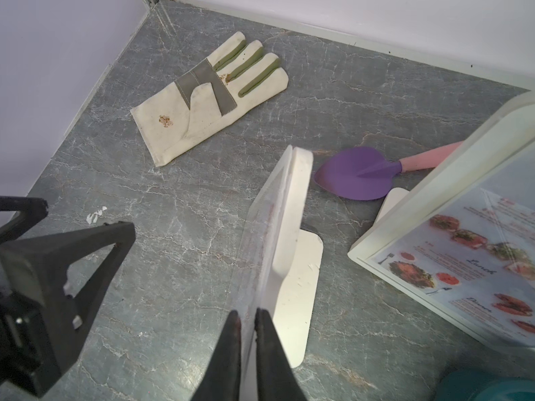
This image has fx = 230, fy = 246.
- Looking down the gripper's axis, how far ahead of the tips is the pink handle? Give it in cm. Digits only.
= 21.2
- What is the up/down distance the TCP must travel in the tool frame to align with the pale work glove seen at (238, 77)? Give it in cm. Digits only. Use signs: + is up.
= 8.4
- Is the gripper going to be short of the DIM SUM INN menu even after moving 16 centimetres in the direction it points?
= no
